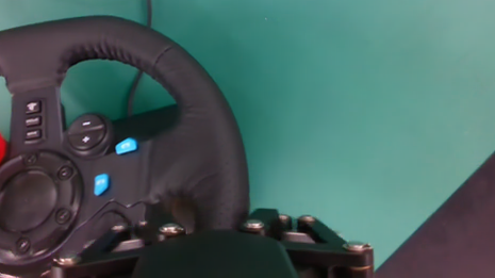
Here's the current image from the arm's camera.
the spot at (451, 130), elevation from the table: 0 millimetres
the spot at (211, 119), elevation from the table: 163 millimetres
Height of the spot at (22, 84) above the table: 102 millimetres
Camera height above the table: 444 millimetres
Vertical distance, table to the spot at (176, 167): 175 millimetres
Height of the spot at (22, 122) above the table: 117 millimetres
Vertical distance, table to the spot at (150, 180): 173 millimetres
